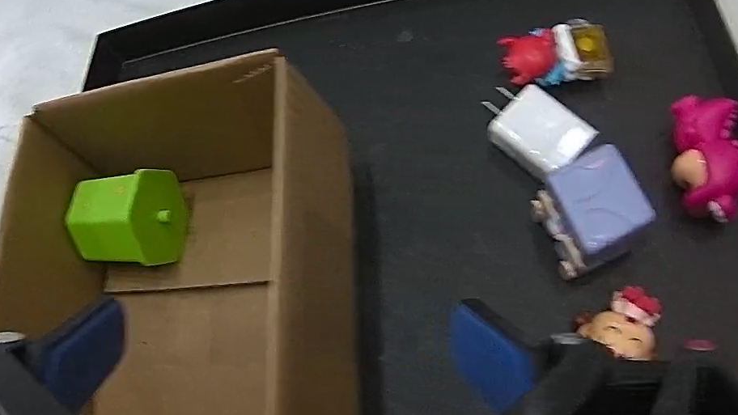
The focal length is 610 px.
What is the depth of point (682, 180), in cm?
25.5
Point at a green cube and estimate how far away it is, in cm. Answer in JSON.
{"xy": [123, 216], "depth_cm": 30.4}
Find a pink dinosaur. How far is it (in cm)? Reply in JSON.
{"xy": [712, 165], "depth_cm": 24.0}
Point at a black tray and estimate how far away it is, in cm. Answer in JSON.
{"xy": [392, 41], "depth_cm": 37.2}
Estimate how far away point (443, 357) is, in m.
0.28
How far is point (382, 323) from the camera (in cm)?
29.7
